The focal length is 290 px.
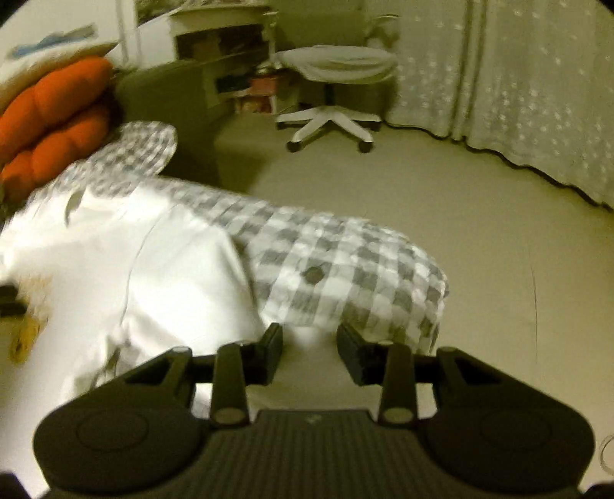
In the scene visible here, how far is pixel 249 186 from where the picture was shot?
1.063 metres

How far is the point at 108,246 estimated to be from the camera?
0.750ft

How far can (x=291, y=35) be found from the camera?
42.32 inches

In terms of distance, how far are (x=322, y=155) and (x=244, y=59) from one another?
39.36 inches

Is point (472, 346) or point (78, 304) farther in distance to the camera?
point (472, 346)

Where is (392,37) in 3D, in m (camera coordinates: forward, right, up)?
(1.134, 0.428, 1.225)

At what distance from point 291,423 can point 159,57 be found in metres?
1.396

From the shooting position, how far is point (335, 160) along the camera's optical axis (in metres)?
1.193

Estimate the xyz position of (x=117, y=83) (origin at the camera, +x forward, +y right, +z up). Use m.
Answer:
(0.463, -0.473, 0.436)

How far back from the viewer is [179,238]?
0.722 feet

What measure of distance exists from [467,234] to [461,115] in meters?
0.831

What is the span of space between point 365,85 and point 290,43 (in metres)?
0.486

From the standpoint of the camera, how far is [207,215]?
0.880 ft

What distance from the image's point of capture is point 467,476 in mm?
35

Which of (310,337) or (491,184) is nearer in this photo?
(310,337)

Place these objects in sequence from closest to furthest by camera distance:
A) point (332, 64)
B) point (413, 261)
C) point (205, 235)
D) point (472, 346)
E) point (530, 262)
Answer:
point (205, 235), point (413, 261), point (472, 346), point (530, 262), point (332, 64)

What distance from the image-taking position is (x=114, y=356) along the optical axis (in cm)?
15.7

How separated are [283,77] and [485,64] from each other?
1.229 metres

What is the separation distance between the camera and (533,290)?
27.26 inches

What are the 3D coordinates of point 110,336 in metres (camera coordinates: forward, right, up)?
(0.160, -0.142, -0.050)

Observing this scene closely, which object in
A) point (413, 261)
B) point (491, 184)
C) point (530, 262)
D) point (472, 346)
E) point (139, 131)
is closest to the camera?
point (413, 261)

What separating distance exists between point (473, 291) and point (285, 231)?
660 mm
